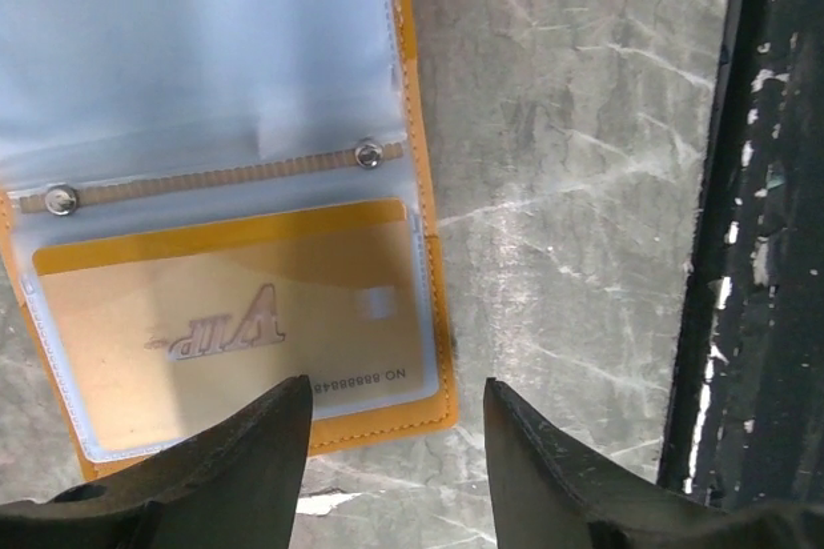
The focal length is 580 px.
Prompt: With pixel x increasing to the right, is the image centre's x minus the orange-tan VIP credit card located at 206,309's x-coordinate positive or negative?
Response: Positive

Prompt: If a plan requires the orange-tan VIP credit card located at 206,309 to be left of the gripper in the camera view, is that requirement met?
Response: Yes

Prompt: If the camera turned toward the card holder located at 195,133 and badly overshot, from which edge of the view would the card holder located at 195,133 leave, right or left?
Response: Right

